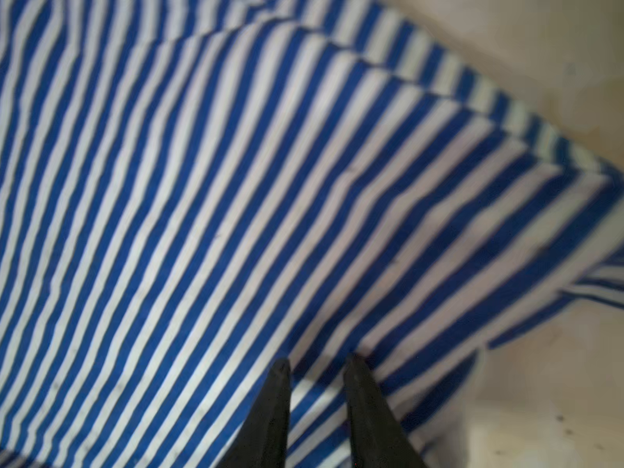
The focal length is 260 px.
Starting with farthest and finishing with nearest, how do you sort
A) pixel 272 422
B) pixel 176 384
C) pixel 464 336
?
1. pixel 176 384
2. pixel 464 336
3. pixel 272 422

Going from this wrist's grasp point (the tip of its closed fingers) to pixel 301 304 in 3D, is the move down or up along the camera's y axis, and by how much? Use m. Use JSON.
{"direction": "up", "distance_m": 0.025}

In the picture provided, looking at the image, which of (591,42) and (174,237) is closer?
(591,42)

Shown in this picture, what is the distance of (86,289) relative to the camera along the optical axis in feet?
0.371

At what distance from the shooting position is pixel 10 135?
0.105 m

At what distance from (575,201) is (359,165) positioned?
0.202 feet

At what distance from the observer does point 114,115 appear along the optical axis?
0.093 m

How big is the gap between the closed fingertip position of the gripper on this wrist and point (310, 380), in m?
0.007

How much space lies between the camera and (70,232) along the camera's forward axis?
10.9 centimetres

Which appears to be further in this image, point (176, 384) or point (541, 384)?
point (176, 384)

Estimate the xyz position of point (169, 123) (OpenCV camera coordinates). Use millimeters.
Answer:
(-48, -35, 89)

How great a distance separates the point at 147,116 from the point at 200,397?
0.105 metres

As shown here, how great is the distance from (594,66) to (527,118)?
2.0 centimetres

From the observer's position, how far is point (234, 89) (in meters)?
0.082

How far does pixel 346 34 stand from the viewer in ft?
0.244

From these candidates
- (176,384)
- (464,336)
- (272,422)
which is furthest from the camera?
(176,384)

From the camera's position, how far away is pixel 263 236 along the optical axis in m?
0.093

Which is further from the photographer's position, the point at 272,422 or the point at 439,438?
the point at 439,438

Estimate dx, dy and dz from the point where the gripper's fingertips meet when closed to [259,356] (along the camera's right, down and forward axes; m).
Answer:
(-0.021, -0.004, 0.008)

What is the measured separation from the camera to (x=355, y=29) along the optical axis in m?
0.074

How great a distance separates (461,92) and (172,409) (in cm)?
15.7

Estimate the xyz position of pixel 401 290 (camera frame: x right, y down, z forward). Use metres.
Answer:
(0.030, 0.018, 0.088)

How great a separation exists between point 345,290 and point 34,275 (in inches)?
5.35

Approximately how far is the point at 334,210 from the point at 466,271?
0.150 ft

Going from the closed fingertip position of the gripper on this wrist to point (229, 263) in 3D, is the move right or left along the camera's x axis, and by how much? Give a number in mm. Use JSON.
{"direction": "left", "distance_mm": 31}

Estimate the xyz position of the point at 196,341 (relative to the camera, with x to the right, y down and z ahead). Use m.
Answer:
(-0.046, 0.040, 0.108)

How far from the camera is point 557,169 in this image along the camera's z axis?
7.3 centimetres
